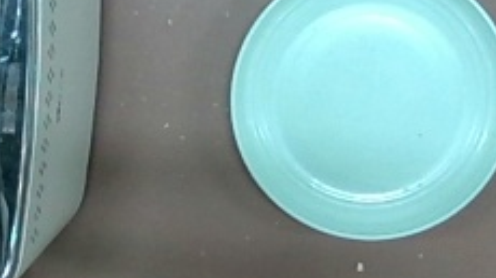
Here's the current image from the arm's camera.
Would someone who claims the mint-green plate at pixel (374, 78) lies left of the image centre be mistaken?
Yes.

If the wrist turned the camera away from the mint-green plate at pixel (374, 78), would it be turning left or right?
Left.

